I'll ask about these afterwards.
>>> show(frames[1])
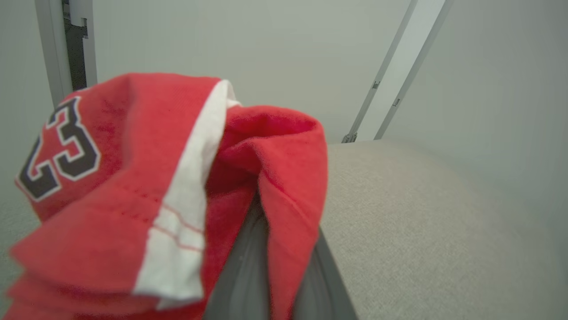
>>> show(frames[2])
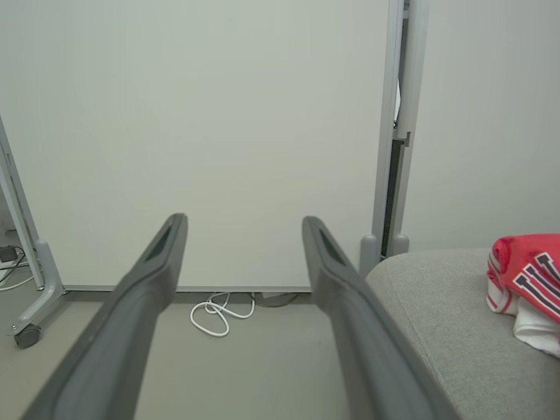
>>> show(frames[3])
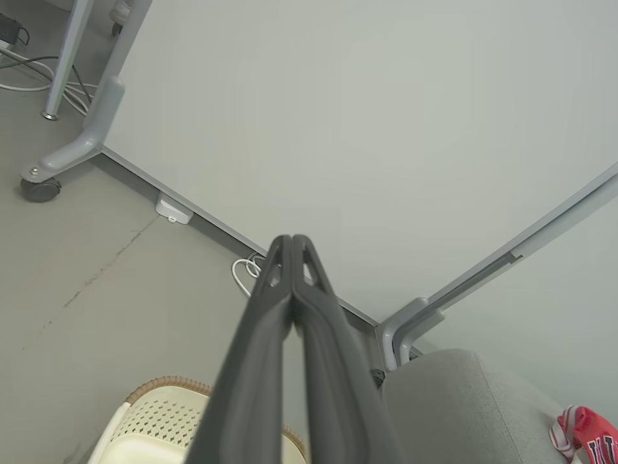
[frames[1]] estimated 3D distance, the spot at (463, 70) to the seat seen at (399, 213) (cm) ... 60.3
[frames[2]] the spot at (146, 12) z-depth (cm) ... 59.0
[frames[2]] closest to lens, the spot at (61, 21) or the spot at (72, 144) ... spot at (61, 21)
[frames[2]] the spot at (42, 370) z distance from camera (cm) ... 65.8
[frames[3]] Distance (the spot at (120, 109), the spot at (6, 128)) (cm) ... 27.4
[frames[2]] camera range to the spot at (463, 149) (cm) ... 70.4
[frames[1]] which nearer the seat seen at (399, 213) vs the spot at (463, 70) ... seat seen at (399, 213)
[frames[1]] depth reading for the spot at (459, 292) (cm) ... 25.6
